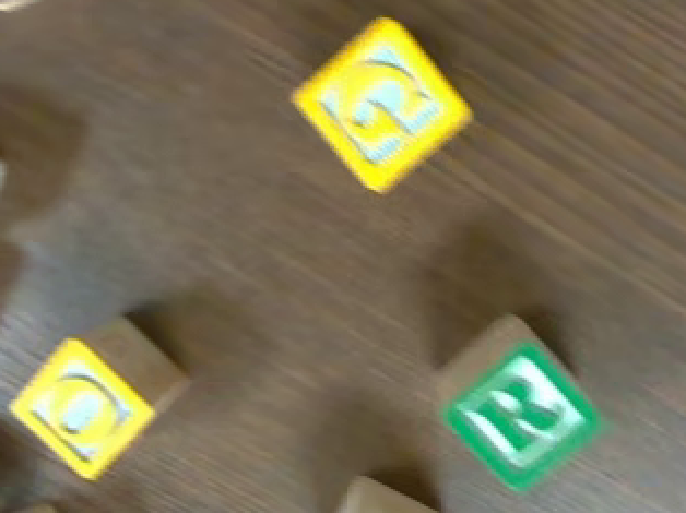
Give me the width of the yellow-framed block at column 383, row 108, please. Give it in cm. 3.1 cm
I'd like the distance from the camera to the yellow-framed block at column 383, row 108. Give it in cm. 17.2 cm
